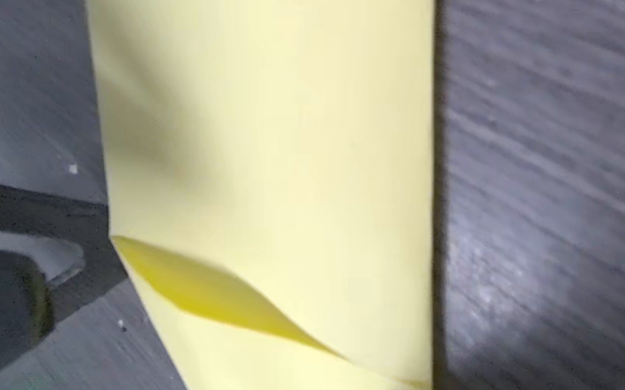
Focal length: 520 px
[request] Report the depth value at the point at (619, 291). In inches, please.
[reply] 2.6 in.
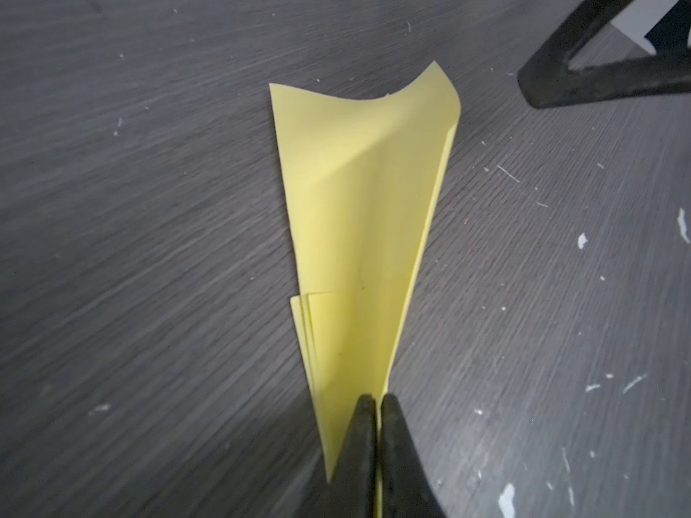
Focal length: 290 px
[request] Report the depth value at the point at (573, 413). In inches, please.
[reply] 4.5 in.
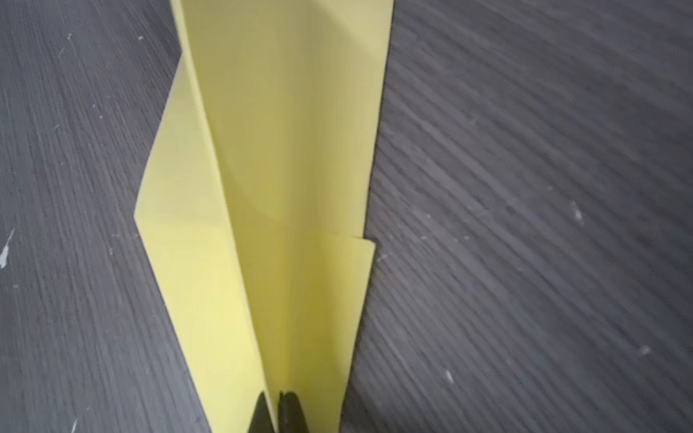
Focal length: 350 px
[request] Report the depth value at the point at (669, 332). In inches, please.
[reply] 3.4 in.
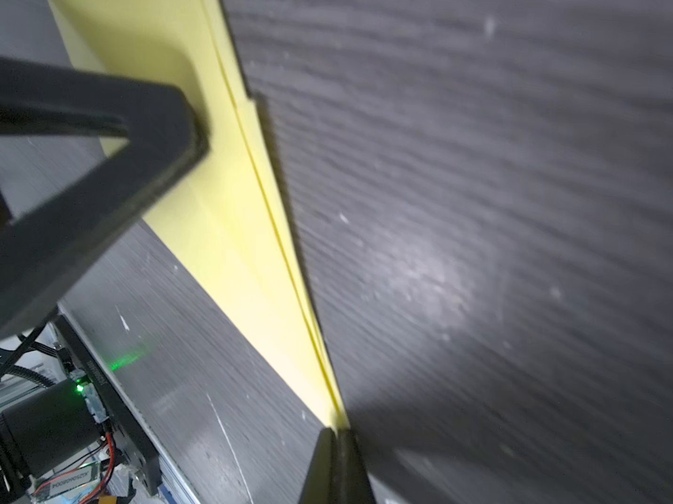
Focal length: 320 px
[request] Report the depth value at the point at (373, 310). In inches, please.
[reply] 2.9 in.
